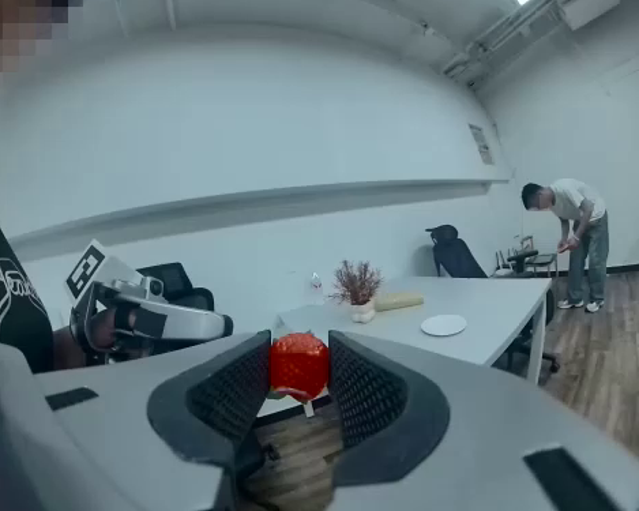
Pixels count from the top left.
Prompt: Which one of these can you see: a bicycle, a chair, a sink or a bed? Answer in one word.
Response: Chair

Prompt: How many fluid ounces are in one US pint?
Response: There are 16 US fluid ounces in one US pint.

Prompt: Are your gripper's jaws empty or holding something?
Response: They are holding something.

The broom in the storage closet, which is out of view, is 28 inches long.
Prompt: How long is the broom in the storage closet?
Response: The broom is 28 inches long.

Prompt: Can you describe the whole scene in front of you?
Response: I'm looking into a white-walled room with a wooden floor, and my gripper is holding something red between its jaws. Ahead is a white table with a plate and a small vase of dried reddish sprigs on it, with dark office chairs nearby. A person is bending over in the background on the right, and someone on the left has a hand on a device with a black-and-white marker.

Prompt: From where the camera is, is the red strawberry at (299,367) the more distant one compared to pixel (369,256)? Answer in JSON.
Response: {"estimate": false}

